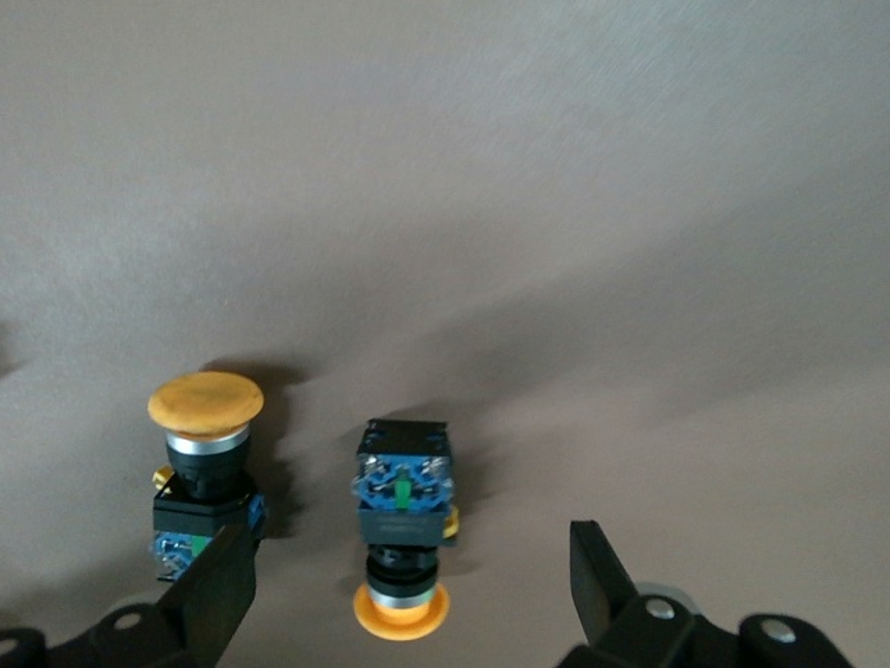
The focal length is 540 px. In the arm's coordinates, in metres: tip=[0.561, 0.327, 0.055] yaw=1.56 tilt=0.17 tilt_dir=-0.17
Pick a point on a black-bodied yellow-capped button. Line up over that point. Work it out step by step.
Black-bodied yellow-capped button: at (402, 535)
Spot straight below the gripper: (420, 474)
Offset right in the image ≈ -0.007 m
Offset up in the image ≈ -0.024 m
Image right, in the arm's axes = (cos(yaw), sin(yaw)) = (cos(1.56), sin(1.56)) = (0.011, 1.000)
Image up, in the arm's axes = (-sin(yaw), cos(yaw)) = (-1.000, 0.011)
Move = offset right × image right + offset up × image up = -0.007 × (0.011, 1.000) + (-0.024) × (-1.000, 0.011) = (0.024, -0.007) m
Target = tip + move = (0.561, 0.327) + (0.024, -0.007) = (0.585, 0.320) m
Length of the move = √(0.024² + (-0.007)²) = 0.025 m
Lined up before moving (within 0.02 m)? 0.025 ≥ 0.02, so no
